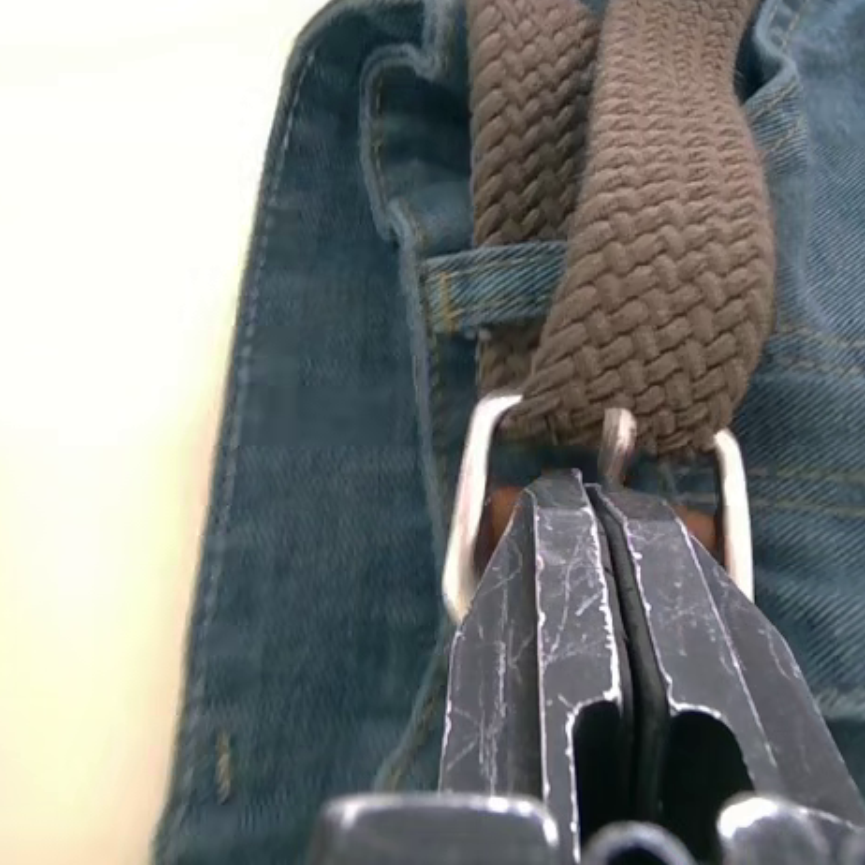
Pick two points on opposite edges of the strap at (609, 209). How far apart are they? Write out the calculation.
True span ≈ 4.4 cm
Edges: (473, 212), (767, 206)
Span in pixels = sqrt((767 - 473)^2 + (212 - 206)^2) = 294 px
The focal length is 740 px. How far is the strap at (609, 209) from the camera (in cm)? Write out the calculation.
Depth = focal length * true span / span in pixels = 740 * 4.4 / 294 = 11.1 cm
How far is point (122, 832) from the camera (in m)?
0.105
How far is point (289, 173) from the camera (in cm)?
14.4
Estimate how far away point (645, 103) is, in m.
0.112
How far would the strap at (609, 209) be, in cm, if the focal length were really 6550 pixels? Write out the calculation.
Depth = focal length * true span / span in pixels = 6550 * 4.4 / 294 = 98.0 cm
